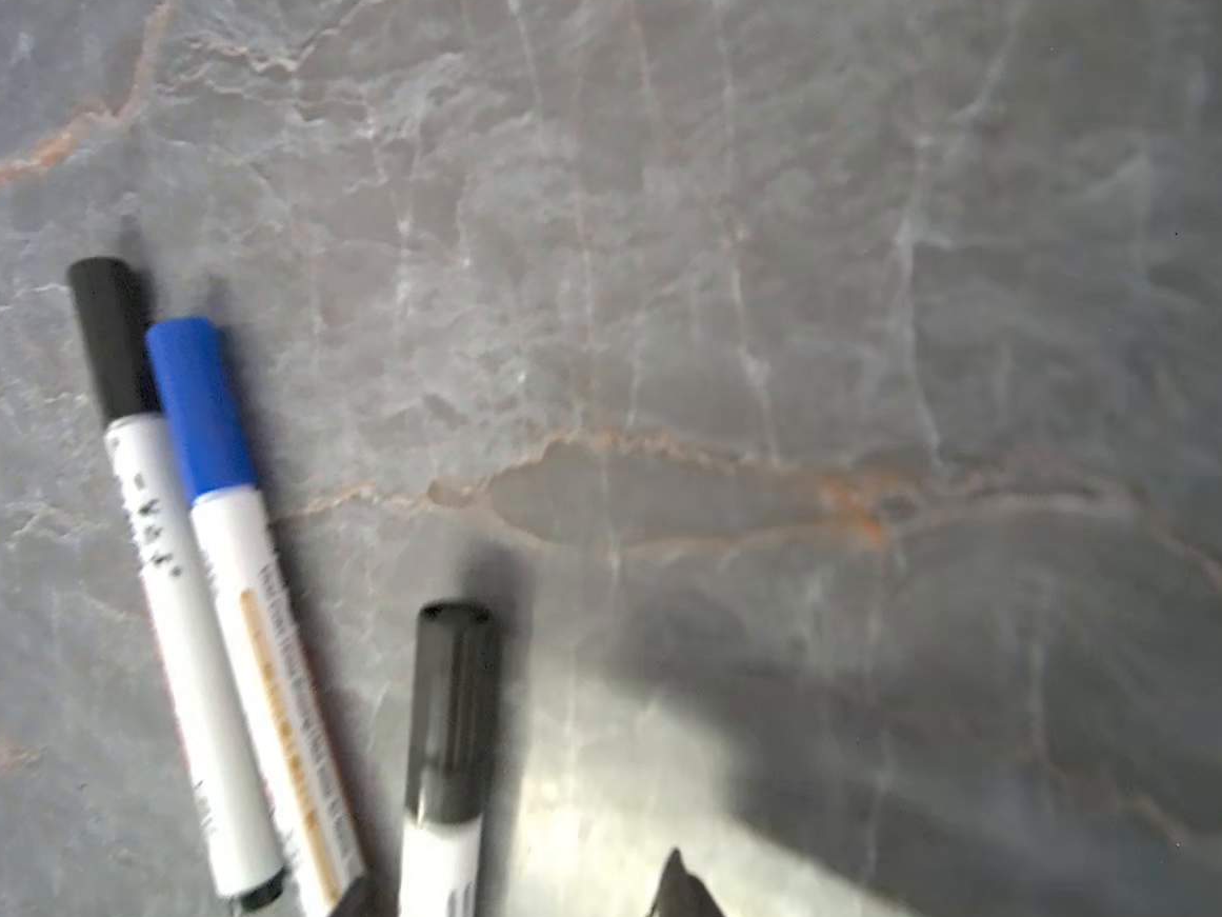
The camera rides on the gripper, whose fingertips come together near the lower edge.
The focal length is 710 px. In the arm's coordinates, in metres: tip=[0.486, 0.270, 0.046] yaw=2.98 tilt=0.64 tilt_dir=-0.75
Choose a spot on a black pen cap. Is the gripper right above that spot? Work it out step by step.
Black pen cap: at (458, 659)
Going straight down, the gripper lands at: (601, 816)
Error right in the picture ≈ -0.021 m
Error up in the picture ≈ 0.025 m
Picture right, in the arm's axes = (cos(yaw), sin(yaw)) = (cos(2.98), sin(2.98)) = (-0.987, 0.161)
Picture up, in the arm's axes = (-sin(yaw), cos(yaw)) = (-0.161, -0.987)
Move = error right × picture right + error up × picture up = -0.021 × (-0.987, 0.161) + 0.025 × (-0.161, -0.987) = (0.017, -0.028) m
New position = tip + move = (0.486, 0.270) + (0.017, -0.028) = (0.503, 0.242) m
Length of the move = √(0.017² + (-0.028)²) = 0.033 m
Lined up (within 0.02 m)? 0.033 ≥ 0.02, so no
